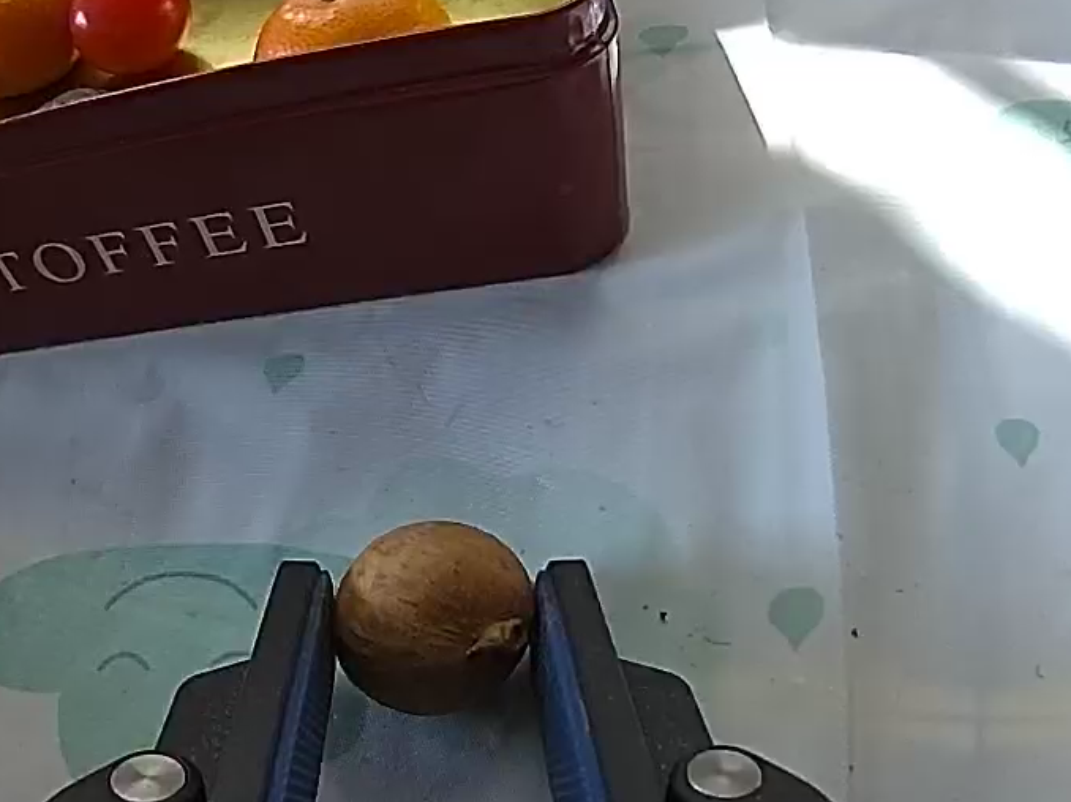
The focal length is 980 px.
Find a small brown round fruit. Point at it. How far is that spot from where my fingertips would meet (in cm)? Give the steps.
Where the fingertips would meet: pixel (437, 613), depth ≈ 12.9 cm
Small brown round fruit: pixel (438, 594), depth ≈ 11.0 cm
Ahead = object depth − fingertip depth = 11.0 − 12.9 = -1.9 cm
Right of the fingertips ≈ 0.0 cm
Down from the fingertips ≈ -0.8 cm
Distance = √(ahead² + right² + down²) = √((-1.9)² + 0.0² + (-0.8)²) = 2.1 cm
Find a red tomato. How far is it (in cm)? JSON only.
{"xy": [131, 10], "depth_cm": 22.1}
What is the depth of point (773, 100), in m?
0.190
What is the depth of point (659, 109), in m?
0.194
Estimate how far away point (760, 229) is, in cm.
16.7
